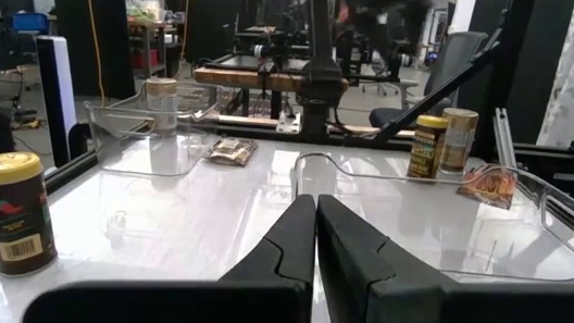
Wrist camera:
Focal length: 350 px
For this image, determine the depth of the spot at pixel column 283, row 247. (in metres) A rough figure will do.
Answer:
Somewhere near 0.07 metres.
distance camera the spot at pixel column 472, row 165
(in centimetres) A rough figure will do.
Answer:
That's 70 centimetres.
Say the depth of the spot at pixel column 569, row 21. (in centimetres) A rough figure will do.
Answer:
Approximately 245 centimetres.
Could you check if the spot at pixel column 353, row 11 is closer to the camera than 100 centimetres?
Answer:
yes
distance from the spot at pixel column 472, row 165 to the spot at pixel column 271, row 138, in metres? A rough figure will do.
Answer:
I get 0.41 metres.
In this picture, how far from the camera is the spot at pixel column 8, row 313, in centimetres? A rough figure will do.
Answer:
Looks like 29 centimetres.
